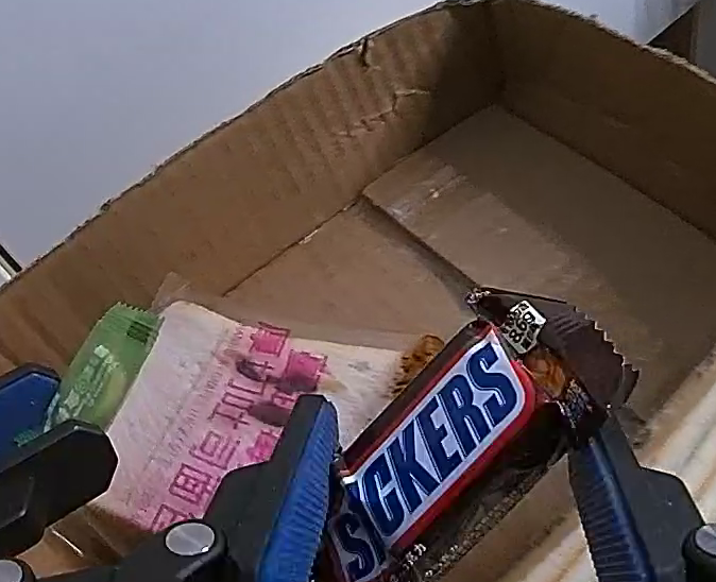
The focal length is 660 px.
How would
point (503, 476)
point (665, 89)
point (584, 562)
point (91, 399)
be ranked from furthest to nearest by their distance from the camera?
point (665, 89)
point (584, 562)
point (91, 399)
point (503, 476)

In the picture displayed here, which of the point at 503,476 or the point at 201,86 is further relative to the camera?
the point at 201,86

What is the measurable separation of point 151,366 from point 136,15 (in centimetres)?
13.7

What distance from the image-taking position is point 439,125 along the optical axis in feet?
0.902

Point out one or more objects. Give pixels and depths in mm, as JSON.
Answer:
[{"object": "green packet", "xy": [108, 371], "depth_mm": 144}, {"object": "cardboard box", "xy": [273, 153], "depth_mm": 242}]

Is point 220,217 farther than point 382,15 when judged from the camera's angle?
No

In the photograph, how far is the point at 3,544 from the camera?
108 mm

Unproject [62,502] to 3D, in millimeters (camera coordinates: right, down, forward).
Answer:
(-64, 45, 126)

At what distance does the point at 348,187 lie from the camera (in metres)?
0.265

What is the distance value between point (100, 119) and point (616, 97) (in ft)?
0.672

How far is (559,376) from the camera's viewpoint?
0.104 meters

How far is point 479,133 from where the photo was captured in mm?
273

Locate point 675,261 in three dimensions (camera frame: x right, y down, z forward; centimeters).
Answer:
(11.2, -1.0, 21.4)

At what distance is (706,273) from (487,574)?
127mm

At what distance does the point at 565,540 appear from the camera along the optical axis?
0.571 ft

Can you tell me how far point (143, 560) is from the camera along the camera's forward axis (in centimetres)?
7.7

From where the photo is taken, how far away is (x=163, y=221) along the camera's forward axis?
0.230 meters

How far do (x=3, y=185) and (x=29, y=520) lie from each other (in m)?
0.169
